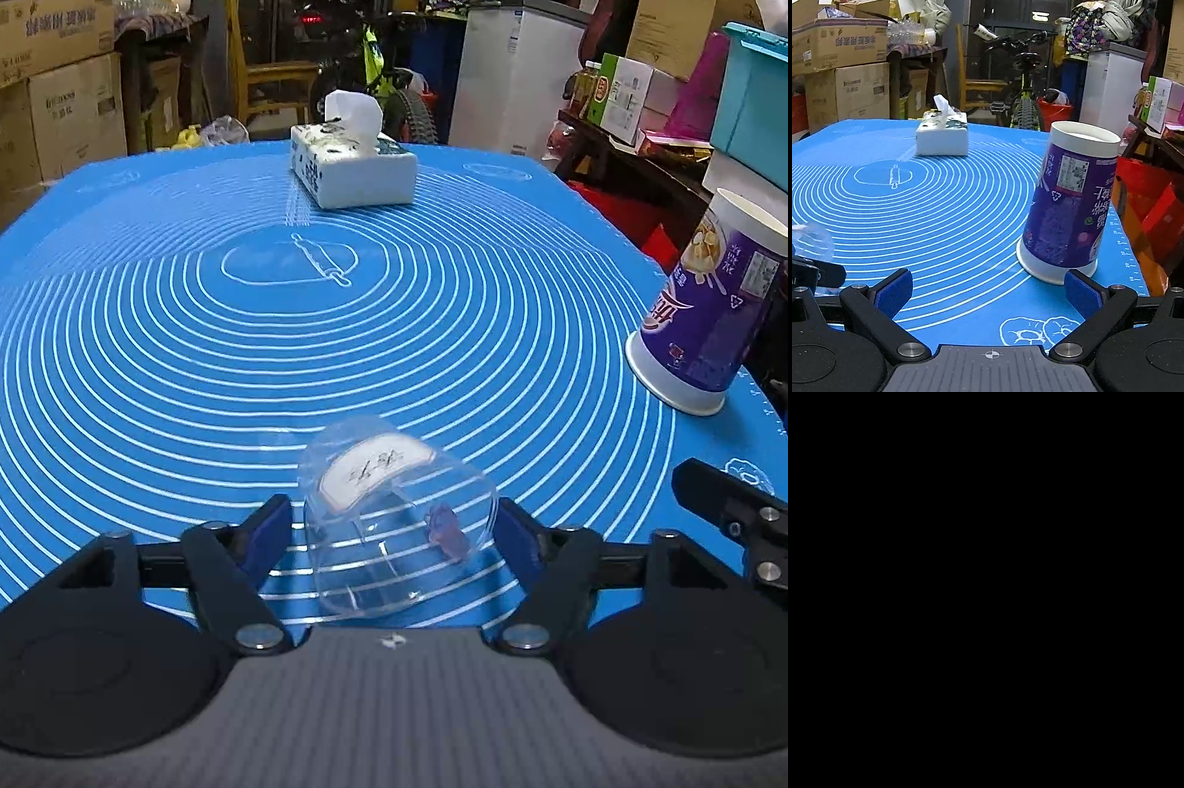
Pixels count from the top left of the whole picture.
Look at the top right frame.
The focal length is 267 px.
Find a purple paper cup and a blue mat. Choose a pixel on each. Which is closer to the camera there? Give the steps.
Purple paper cup: pixel (1068, 210), depth ≈ 19.1 cm
Blue mat: pixel (922, 210), depth ≈ 30.3 cm
Compare the depths: 19.1 < 30.3
Closer to the camera: purple paper cup
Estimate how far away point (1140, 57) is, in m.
1.079
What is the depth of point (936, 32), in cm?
159.6
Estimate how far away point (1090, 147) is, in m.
0.169
